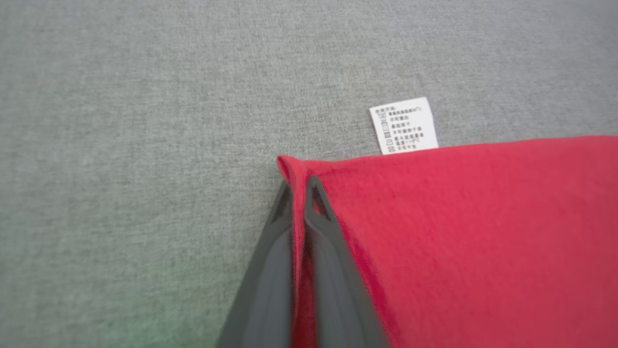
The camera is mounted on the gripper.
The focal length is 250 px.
In this picture, how far from the camera is the surface at column 423, row 215? (Unit: millimeters)
95 millimetres.
Which has the larger distance to the camera, the small white printed care label seen at column 405, row 124 or the surface at column 488, row 342?
The small white printed care label seen at column 405, row 124.
Depth check: is the surface at column 109, row 321 in front of the surface at column 529, row 187 from the camera's point of view?
Yes.
Which is nearest the camera out of the surface at column 549, row 298 and the surface at column 526, row 18?
The surface at column 549, row 298.
Say how far the surface at column 526, row 18 is from the small white printed care label seen at column 405, row 124. (Unit: millimeters)
136 millimetres.
How far into the scene is the surface at column 403, row 336, counting from the camera? (Unit: millimeters)
80 millimetres.
